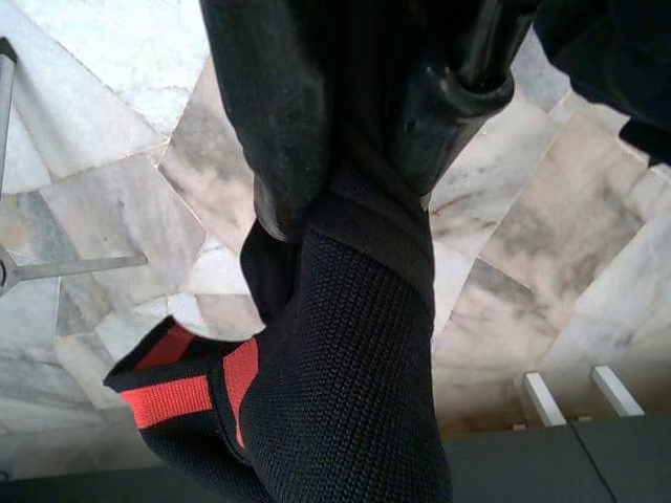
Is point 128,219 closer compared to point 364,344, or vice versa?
point 364,344

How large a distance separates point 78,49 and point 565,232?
0.98m

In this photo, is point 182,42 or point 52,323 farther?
point 52,323

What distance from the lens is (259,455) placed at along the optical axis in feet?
0.22

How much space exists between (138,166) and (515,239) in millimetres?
778

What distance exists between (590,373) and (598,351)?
0.08 metres

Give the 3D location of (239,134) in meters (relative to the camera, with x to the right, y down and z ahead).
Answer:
(-0.014, -0.018, 0.061)

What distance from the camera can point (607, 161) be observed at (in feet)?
2.67

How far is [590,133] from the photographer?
2.548 feet

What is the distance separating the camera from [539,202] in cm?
85.4

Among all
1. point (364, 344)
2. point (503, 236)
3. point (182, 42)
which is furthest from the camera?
point (503, 236)

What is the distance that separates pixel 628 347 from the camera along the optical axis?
112.8 centimetres

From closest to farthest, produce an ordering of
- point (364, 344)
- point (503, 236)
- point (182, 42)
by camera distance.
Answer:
point (364, 344)
point (182, 42)
point (503, 236)

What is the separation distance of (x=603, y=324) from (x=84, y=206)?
124.6cm

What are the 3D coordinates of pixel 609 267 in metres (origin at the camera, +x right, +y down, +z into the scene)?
(0.637, 0.021, 0.965)

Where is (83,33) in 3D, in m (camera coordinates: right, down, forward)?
(-0.393, -0.351, 0.642)

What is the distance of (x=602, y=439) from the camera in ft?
2.90

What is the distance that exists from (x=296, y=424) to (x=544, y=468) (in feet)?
3.23

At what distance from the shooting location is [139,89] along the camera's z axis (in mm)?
693

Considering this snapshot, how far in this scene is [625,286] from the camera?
1003 millimetres

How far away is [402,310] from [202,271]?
0.90m

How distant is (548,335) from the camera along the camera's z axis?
3.537 ft
